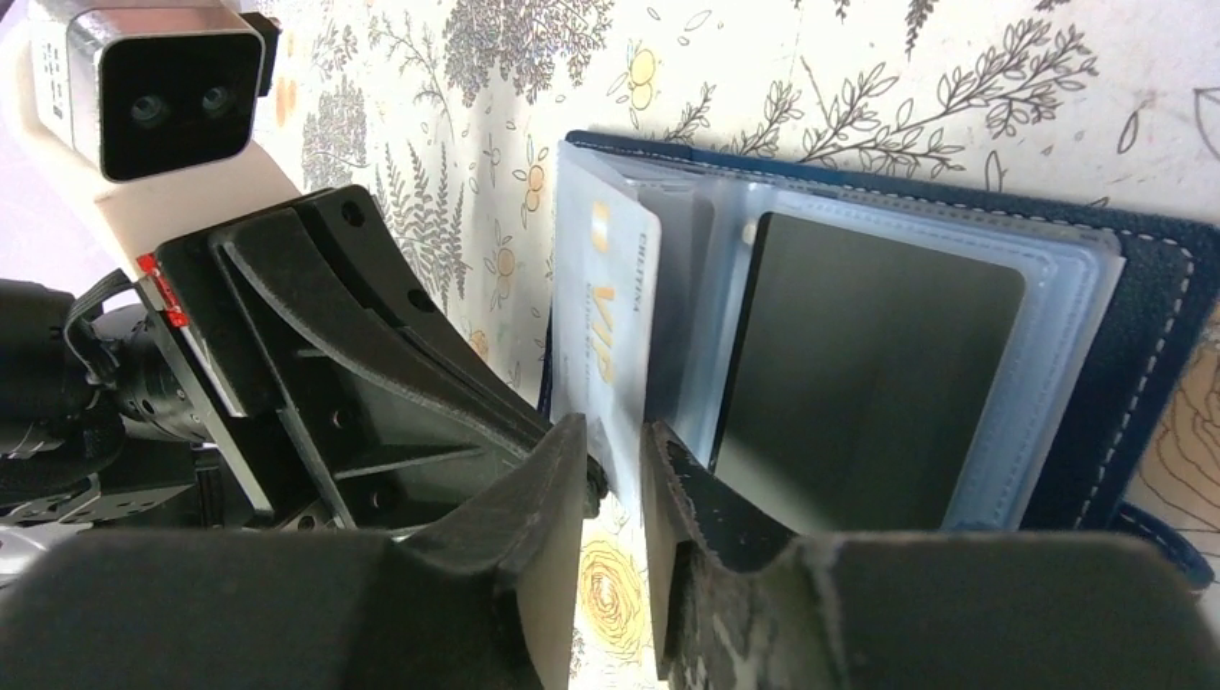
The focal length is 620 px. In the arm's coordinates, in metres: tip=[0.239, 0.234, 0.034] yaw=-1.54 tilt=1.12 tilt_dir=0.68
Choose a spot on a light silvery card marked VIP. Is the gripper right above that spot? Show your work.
Light silvery card marked VIP: pixel (607, 236)
Where the gripper would land: (627, 426)
Gap right in the image ~ 0.006 m, ignoring height (the point only appears left of the landing spot because of the viewpoint)
Gap up in the image ~ 0.045 m
Image right, in the arm's axes = (cos(yaw), sin(yaw)) = (cos(-1.54), sin(-1.54)) = (0.031, -1.000)
Image up, in the arm's axes = (-sin(yaw), cos(yaw)) = (1.000, 0.031)
Move = gap right * image right + gap up * image up = 0.006 * (0.031, -1.000) + 0.045 * (1.000, 0.031) = (0.045, -0.005) m
Goal = tip + move = (0.239, 0.234) + (0.045, -0.005) = (0.284, 0.229) m
Distance to move = sqrt(0.045**2 + (-0.005)**2) = 0.045 m
Lined up (within 0.02 m)? 0.045 >= 0.02, so no
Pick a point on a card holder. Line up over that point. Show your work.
Card holder: pixel (1167, 286)
Where the gripper would land: (627, 426)
Gap right in the image ~ 0.095 m
Gap up in the image ~ 0.032 m
Image right, in the arm's axes = (cos(yaw), sin(yaw)) = (cos(-1.54), sin(-1.54)) = (0.031, -1.000)
Image up, in the arm's axes = (-sin(yaw), cos(yaw)) = (1.000, 0.031)
Move = gap right * image right + gap up * image up = 0.095 * (0.031, -1.000) + 0.032 * (1.000, 0.031) = (0.035, -0.094) m
Goal = tip + move = (0.239, 0.234) + (0.035, -0.094) = (0.274, 0.140) m
Distance to move = sqrt(0.035**2 + (-0.094)**2) = 0.100 m
Lined up before moving (within 0.02 m)? 0.100 >= 0.02, so no
